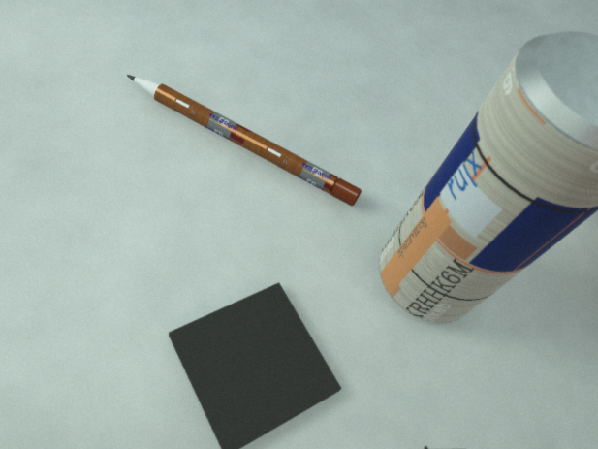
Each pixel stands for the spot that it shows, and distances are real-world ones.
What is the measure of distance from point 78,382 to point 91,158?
4.56 inches

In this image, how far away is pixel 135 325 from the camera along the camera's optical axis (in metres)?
0.223

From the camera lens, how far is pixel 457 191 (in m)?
0.188

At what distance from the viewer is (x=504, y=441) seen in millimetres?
229

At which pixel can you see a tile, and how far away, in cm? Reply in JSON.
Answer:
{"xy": [253, 367], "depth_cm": 21.9}

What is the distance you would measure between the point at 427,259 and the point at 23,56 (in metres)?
0.252

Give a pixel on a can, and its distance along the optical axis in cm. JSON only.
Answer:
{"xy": [529, 171], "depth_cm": 16.0}

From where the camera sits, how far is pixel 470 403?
23.5cm

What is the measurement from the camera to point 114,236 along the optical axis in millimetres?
243

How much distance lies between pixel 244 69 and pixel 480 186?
0.193 meters

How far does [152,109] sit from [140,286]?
0.110 meters

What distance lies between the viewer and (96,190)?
0.254 metres

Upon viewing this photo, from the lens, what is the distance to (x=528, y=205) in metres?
0.168

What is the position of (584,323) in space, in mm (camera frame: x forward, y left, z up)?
(271, -149, -52)

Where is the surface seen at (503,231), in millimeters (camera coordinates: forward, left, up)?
(182, -72, -2)

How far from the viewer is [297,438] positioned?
0.695ft

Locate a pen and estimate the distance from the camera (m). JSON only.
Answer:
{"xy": [251, 141], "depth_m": 0.279}
